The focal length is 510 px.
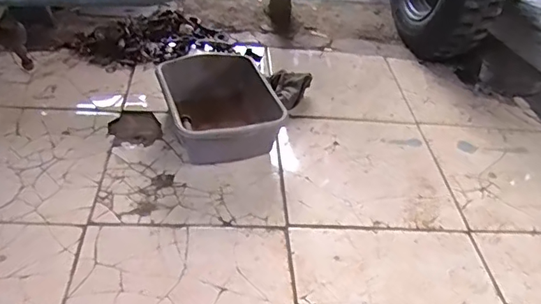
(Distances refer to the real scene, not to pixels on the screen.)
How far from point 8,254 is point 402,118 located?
1035 millimetres

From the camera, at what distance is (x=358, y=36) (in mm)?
1843

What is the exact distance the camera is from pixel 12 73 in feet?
4.741

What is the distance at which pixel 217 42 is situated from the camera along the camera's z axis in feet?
5.424

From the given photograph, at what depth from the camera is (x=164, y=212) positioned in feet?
3.523

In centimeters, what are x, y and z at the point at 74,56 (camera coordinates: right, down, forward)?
(-57.0, -27.8, 148.6)

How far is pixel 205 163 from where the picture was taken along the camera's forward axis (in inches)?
47.25

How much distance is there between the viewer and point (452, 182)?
1230mm

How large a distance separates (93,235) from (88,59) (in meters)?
0.668

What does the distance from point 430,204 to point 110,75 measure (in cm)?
94.7

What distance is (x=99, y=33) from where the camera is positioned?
1570 mm

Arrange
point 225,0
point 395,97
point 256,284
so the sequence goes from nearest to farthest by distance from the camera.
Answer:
point 256,284 < point 395,97 < point 225,0

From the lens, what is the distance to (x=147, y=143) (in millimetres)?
1262

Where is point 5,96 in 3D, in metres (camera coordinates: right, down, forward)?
(-0.695, -0.145, 1.337)

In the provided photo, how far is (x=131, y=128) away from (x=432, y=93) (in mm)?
906

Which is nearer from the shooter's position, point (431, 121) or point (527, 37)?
point (431, 121)

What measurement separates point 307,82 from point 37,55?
2.603ft

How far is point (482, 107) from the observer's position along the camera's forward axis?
152.0 cm

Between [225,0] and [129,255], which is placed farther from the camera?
[225,0]

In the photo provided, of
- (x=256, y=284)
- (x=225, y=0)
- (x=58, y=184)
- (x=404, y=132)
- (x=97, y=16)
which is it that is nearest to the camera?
(x=256, y=284)

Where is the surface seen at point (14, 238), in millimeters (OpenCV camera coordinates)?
(-489, 165, 973)

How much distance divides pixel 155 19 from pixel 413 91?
86.9 cm

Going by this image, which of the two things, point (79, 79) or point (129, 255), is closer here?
point (129, 255)
